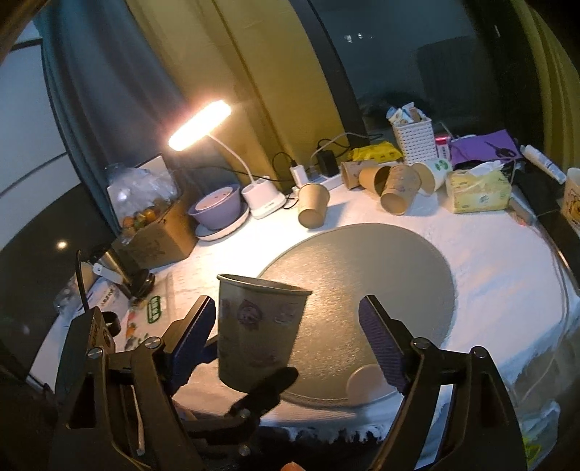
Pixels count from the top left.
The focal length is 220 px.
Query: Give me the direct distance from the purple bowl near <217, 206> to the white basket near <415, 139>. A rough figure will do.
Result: about 538 millimetres
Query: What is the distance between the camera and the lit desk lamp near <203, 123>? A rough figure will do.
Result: about 410 millimetres
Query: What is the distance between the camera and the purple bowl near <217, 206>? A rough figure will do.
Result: about 556 millimetres
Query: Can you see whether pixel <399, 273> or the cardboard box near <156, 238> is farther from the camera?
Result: the cardboard box near <156, 238>
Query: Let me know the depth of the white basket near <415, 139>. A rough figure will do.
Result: about 453 millimetres
